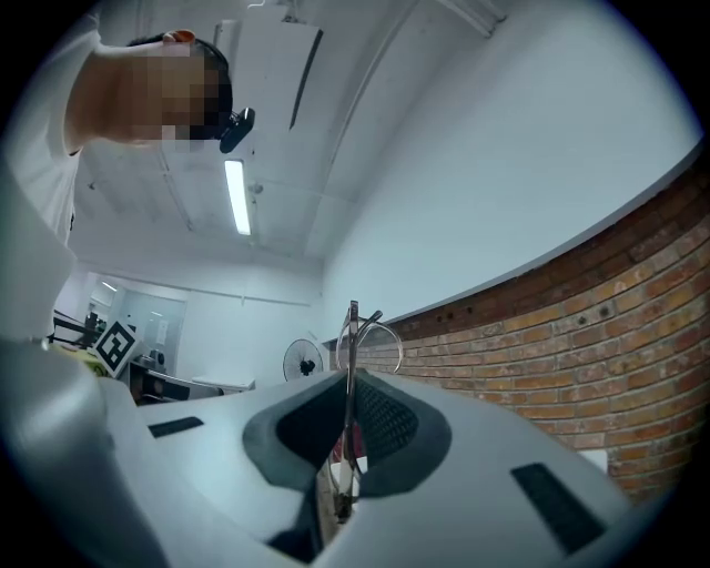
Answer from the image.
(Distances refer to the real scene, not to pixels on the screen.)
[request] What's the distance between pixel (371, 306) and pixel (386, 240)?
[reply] 0.54 m
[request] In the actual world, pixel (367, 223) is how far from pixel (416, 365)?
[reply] 1.33 m
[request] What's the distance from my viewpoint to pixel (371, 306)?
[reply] 1.34 m
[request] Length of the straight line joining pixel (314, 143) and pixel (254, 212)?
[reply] 1.34 m
